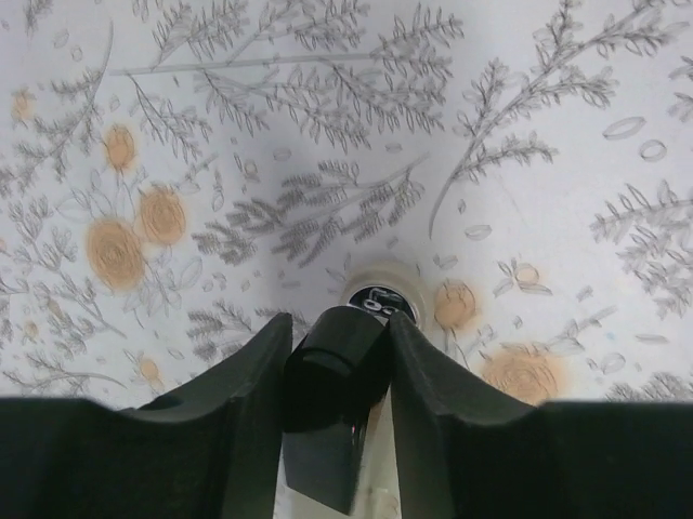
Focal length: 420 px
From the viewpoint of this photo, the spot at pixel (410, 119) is 16 cm away.
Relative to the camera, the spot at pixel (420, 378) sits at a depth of 9 cm.
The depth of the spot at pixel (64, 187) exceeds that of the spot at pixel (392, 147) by 6 cm.
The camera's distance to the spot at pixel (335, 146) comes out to 17 cm.
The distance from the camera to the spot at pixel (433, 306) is 17 cm.
